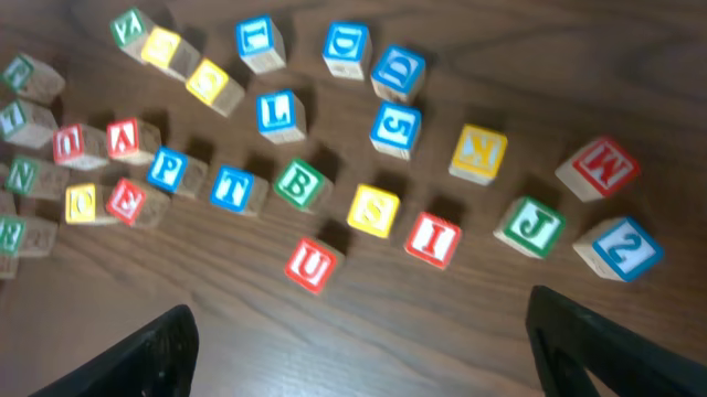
The camera's distance to point (59, 374) is greater than its distance to point (185, 341) by 22.6 cm.
The camera is separated from point (222, 124) by 32.0 cm.
The range from the camera to point (402, 89) is 26.0 cm.
